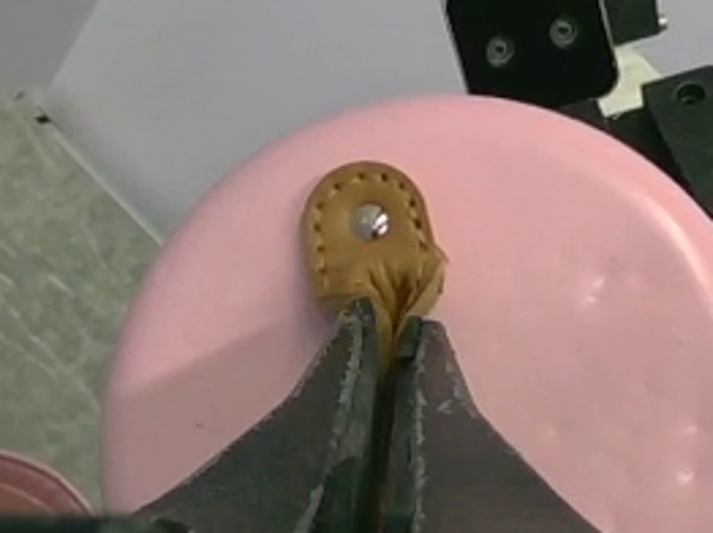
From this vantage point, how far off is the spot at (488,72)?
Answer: 28.6 cm
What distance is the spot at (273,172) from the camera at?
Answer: 17.5 cm
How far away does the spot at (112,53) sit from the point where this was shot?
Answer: 88.0 cm
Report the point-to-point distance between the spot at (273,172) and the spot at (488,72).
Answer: 12.7 cm
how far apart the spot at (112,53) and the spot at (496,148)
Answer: 76.2 cm
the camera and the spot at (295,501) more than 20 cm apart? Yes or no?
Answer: no
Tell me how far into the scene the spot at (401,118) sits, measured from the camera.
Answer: 17.3 cm
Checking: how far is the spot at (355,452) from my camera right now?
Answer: 9.8 cm
